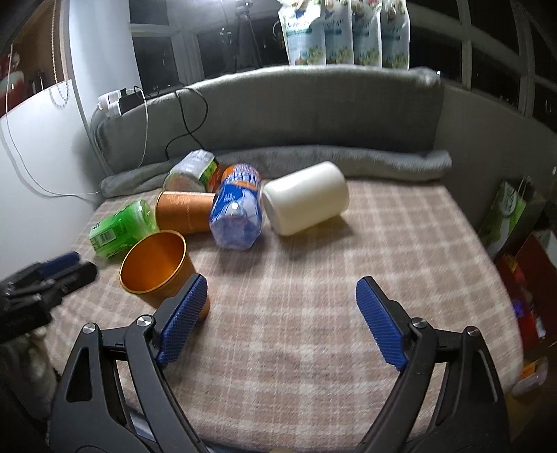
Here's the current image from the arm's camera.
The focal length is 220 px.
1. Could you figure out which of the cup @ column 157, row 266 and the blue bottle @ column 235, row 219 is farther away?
blue bottle
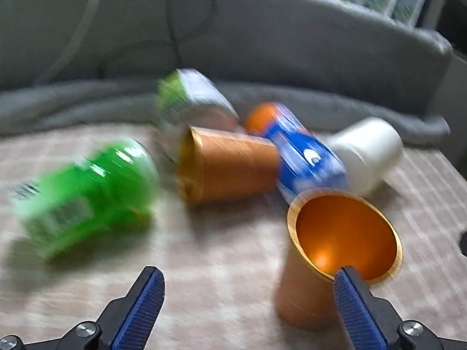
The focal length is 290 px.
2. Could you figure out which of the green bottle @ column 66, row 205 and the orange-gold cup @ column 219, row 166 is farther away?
orange-gold cup
